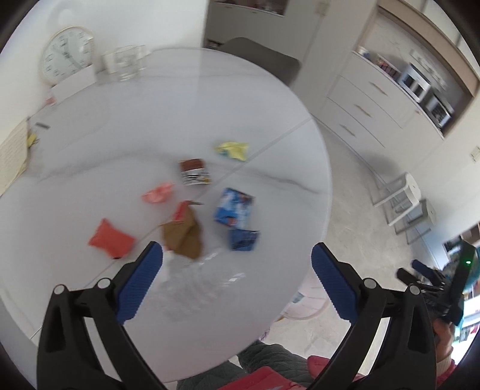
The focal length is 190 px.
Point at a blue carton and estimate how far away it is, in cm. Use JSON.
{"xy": [234, 209], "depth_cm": 28.5}
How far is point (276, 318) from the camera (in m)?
0.241
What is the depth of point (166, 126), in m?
0.387
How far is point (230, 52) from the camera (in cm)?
70.4
